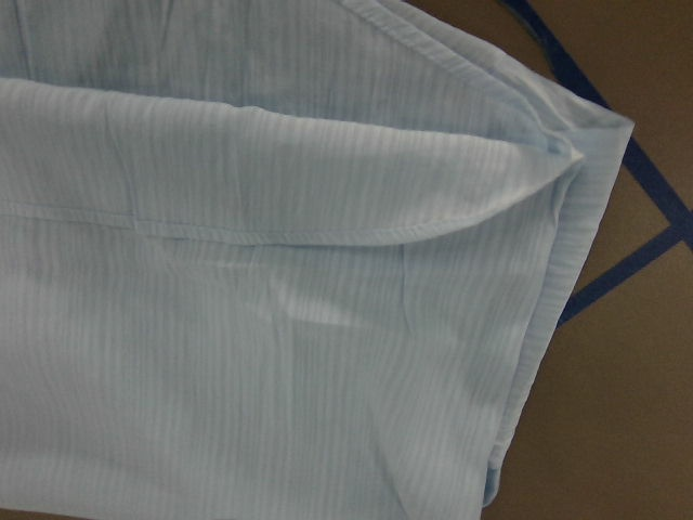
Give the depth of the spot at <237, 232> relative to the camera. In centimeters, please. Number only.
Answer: 25
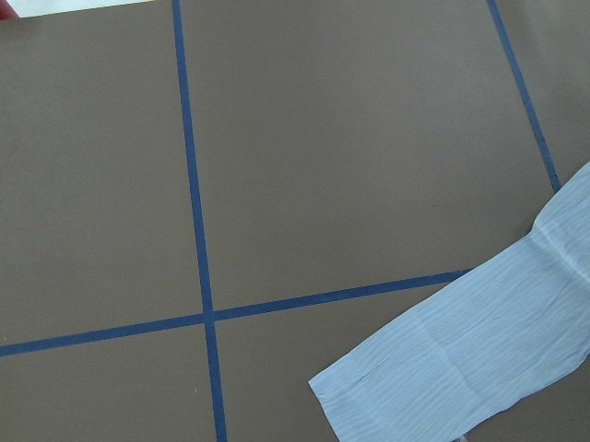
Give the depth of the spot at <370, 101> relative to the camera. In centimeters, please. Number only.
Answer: 50
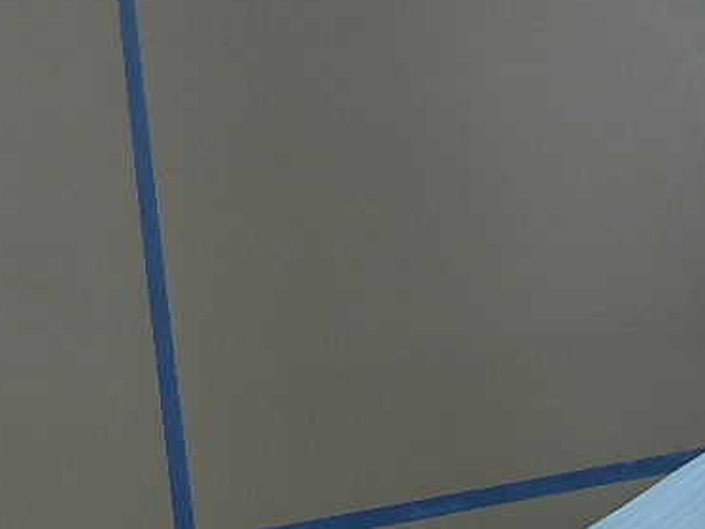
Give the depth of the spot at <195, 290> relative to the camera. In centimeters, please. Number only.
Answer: 49
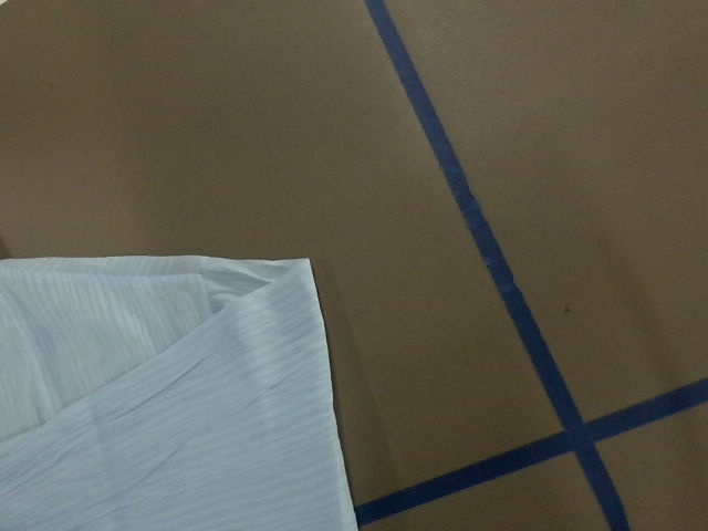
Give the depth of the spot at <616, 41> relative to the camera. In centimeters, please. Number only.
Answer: 26
